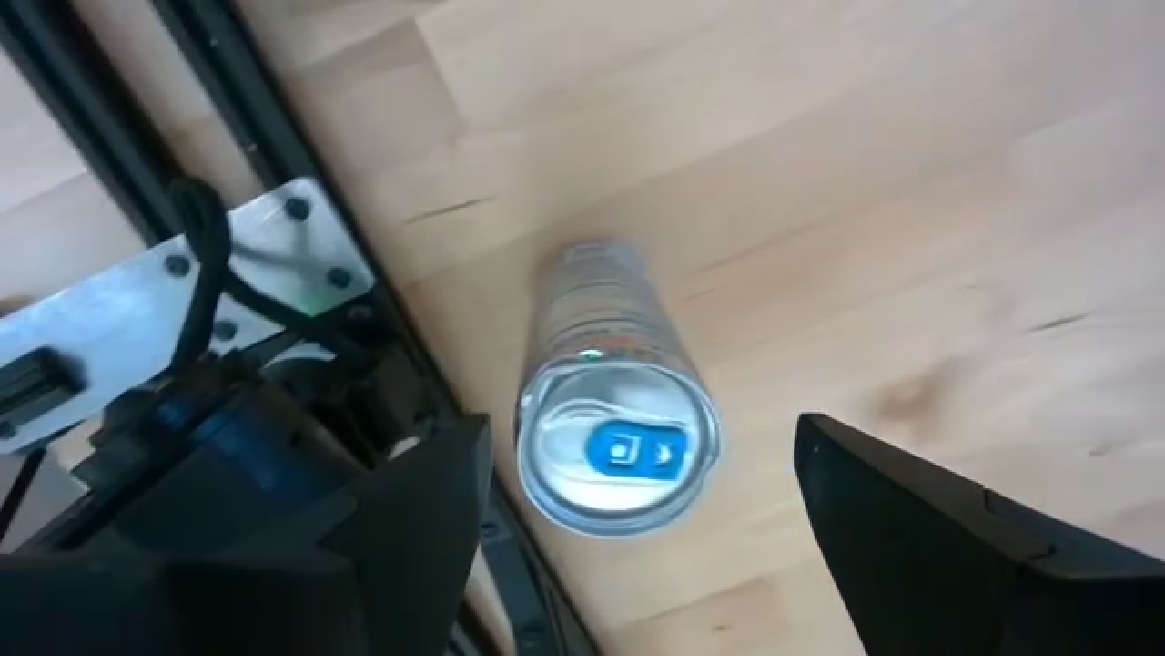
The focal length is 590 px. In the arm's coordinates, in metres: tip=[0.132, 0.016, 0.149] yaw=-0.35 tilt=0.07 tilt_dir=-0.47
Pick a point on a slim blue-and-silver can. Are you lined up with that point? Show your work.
Slim blue-and-silver can: at (617, 438)
Where the gripper would land: (621, 368)
Offset right in the picture ~ -0.001 m
Offset up in the picture ~ -0.016 m
Picture right, in the arm's axes = (cos(yaw), sin(yaw)) = (cos(-0.35), sin(-0.35)) = (0.939, -0.343)
Picture up, in the arm's axes = (-sin(yaw), cos(yaw)) = (0.343, 0.939)
Move = offset right * picture right + offset up * picture up = -0.001 * (0.939, -0.343) + (-0.016) * (0.343, 0.939) = (-0.006, -0.015) m
Goal = tip + move = (0.132, 0.016) + (-0.006, -0.015) = (0.126, 0.001) m
Length of the move = sqrt((-0.006)**2 + (-0.015)**2) = 0.016 m
Lined up (within 0.02 m)? 0.016 < 0.02, so yes
